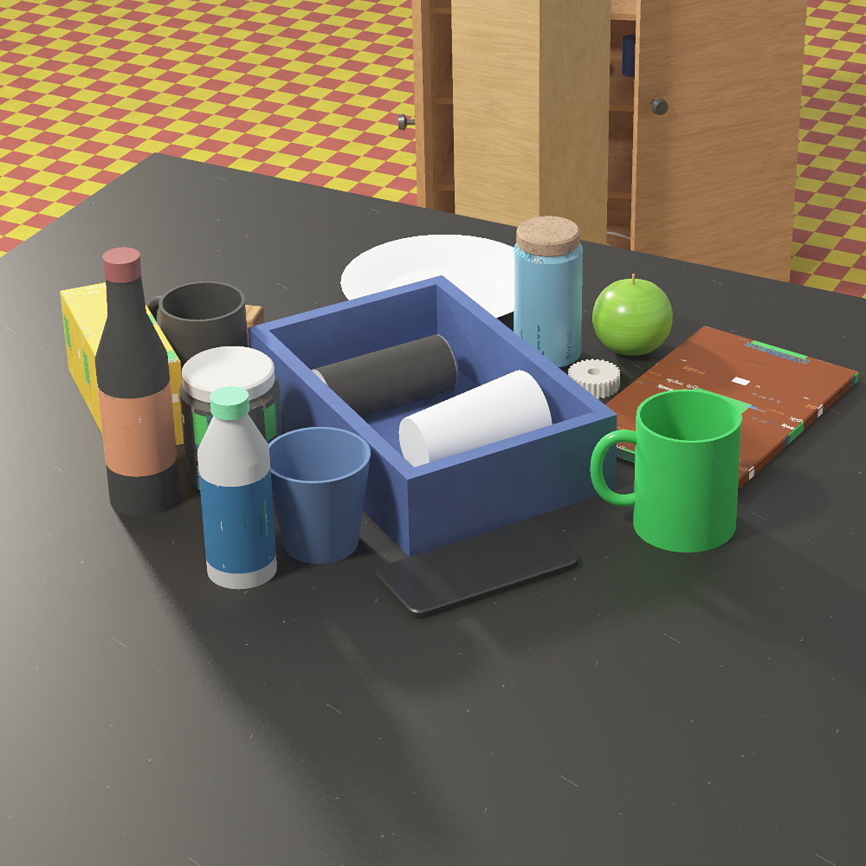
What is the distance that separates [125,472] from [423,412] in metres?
0.26

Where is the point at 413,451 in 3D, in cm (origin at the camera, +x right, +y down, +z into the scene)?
(-1.7, 1.6, 201.2)

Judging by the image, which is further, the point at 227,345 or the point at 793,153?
the point at 793,153

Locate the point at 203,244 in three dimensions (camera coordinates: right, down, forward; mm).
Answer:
(-236, -194, 2444)

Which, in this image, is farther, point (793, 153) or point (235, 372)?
point (793, 153)

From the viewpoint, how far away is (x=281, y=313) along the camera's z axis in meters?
2.31

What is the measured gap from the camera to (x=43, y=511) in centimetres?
201.2

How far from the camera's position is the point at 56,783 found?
170.0 cm

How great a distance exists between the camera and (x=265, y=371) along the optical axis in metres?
1.99

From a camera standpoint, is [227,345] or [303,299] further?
[303,299]

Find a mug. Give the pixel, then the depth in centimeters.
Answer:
(680, 469), 189.9 centimeters

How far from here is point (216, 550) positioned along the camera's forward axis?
74.56 inches

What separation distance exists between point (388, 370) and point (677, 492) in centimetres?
32.6

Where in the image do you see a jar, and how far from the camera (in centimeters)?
[549, 287], 215.2 centimeters

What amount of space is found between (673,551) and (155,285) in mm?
684

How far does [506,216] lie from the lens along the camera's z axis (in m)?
3.53

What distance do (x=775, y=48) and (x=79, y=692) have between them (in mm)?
2449

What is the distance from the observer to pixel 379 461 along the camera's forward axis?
6.371 ft

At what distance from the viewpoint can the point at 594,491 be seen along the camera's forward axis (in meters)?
2.01
